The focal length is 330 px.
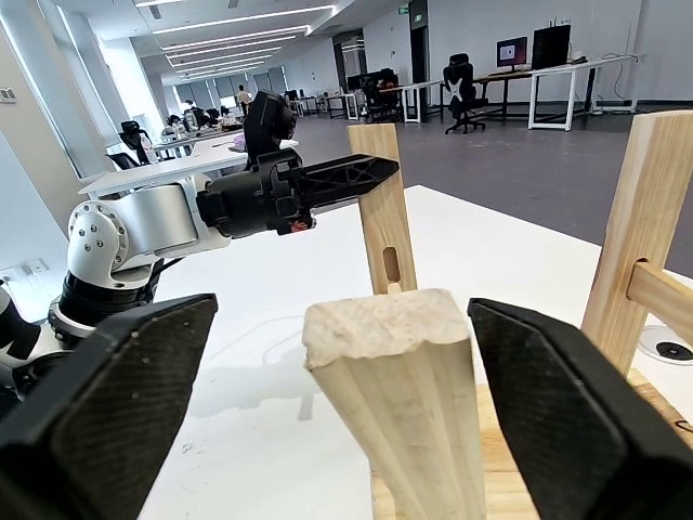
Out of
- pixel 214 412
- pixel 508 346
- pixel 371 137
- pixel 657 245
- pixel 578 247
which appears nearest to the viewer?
pixel 508 346

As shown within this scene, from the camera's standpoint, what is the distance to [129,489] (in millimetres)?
66

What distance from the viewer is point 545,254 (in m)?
0.494

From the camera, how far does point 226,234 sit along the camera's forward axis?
251 mm

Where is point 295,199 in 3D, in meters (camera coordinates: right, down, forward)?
(-0.036, -0.057, 0.233)

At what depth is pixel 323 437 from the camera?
289mm

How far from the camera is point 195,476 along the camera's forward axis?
0.894 ft

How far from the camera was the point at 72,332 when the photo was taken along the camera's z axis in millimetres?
261

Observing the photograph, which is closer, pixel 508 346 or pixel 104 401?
pixel 104 401

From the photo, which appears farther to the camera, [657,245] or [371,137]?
[371,137]

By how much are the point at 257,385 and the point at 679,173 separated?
362mm

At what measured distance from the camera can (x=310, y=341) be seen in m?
0.086

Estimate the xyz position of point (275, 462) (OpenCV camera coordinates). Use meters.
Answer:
(-0.058, 0.152, 0.275)

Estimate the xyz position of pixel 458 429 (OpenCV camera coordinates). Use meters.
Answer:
(0.035, 0.046, 0.101)

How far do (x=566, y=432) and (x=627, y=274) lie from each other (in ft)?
0.571

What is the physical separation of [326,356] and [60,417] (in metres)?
0.051

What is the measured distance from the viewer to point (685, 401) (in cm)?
27.2

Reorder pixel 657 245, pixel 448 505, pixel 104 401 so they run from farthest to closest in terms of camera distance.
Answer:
pixel 657 245
pixel 448 505
pixel 104 401

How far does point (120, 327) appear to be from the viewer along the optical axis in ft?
0.227

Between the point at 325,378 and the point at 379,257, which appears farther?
the point at 379,257

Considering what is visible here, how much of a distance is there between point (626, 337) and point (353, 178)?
0.205m

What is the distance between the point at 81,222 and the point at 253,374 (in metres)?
0.215
